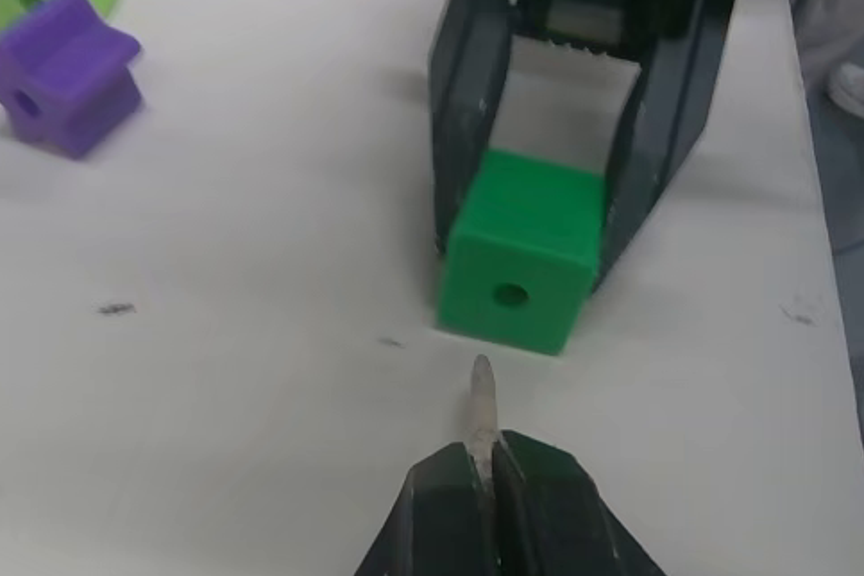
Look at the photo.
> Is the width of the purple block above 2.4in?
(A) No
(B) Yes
(A)
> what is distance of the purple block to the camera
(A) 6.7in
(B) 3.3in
(A)
